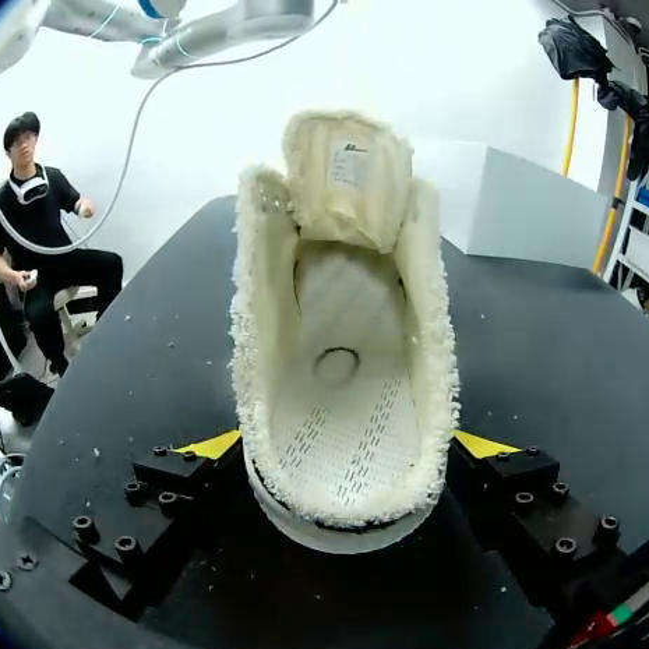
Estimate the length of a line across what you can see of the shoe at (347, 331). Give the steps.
Physical size ≈ 7.4 cm
Edges: (235, 342), (450, 321)
Size in pixels = √((450 − 235)² + (342 − 321)²) = 216 px
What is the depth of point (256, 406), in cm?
8.2
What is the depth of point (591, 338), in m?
0.211
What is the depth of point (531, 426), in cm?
13.4
